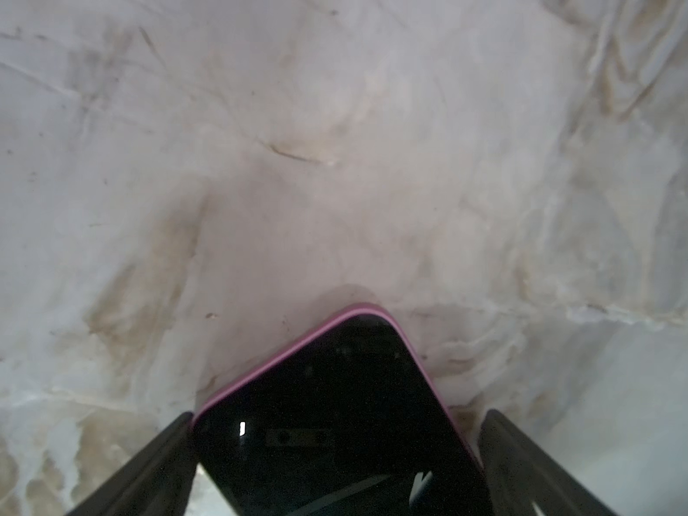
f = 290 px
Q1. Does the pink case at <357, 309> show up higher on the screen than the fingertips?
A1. Yes

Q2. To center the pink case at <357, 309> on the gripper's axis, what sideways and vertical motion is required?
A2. Right 0.2 in, up 1.3 in

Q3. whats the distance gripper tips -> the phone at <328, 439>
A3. About 0.2 in

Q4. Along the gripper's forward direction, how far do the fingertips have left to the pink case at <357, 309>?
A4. About 0.5 in

